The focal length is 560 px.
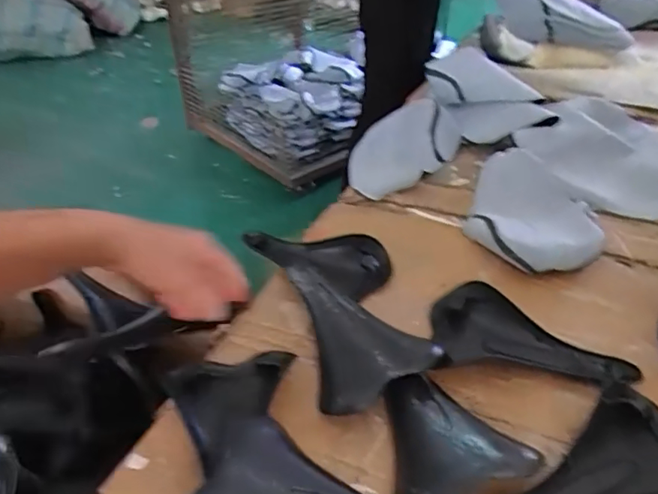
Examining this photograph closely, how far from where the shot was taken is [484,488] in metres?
0.51

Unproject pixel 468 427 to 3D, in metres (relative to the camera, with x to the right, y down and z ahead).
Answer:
(0.144, 0.186, 0.566)

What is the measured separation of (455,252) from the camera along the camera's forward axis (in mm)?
860

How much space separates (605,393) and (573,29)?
3.131 ft

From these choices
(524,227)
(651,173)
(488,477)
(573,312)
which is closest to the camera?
(488,477)

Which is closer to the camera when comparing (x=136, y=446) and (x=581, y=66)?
(x=136, y=446)

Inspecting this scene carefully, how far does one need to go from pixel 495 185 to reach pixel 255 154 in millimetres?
1453

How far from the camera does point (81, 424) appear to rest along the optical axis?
2.959 feet

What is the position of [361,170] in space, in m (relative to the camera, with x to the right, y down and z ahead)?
(0.064, -0.149, 1.082)

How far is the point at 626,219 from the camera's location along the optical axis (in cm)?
89.7

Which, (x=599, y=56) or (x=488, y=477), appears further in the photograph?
(x=599, y=56)

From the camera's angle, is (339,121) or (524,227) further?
(339,121)

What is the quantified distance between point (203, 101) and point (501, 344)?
2.03m

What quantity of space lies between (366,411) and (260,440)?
0.13 m

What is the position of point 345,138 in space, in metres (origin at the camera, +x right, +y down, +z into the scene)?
(0.067, -0.432, 2.212)

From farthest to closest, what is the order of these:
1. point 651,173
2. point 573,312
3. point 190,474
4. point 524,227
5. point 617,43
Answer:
point 617,43, point 651,173, point 524,227, point 573,312, point 190,474

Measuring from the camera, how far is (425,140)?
1.08m

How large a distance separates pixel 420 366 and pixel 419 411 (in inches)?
1.96

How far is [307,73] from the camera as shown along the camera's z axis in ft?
7.45

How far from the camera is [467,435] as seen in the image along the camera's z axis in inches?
21.77

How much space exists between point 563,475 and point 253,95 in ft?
6.21

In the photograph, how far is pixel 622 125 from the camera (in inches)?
40.74

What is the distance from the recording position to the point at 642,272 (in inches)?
31.95
